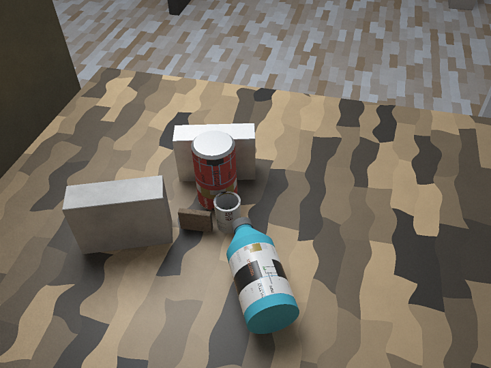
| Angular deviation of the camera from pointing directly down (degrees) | 44 degrees |
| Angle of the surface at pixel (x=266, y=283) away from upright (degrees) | 90 degrees |
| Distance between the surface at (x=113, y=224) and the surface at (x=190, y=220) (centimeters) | 11.6 cm |
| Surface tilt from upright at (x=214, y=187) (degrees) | 0 degrees |
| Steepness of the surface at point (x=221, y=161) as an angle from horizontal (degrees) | 89 degrees |
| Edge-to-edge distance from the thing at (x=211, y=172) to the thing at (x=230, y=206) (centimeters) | 0.8 cm |
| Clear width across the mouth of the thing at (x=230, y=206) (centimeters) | 3.5 cm |
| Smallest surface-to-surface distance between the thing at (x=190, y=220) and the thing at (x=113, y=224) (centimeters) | 1.3 cm |
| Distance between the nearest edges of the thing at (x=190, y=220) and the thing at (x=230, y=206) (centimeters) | 0.6 cm |
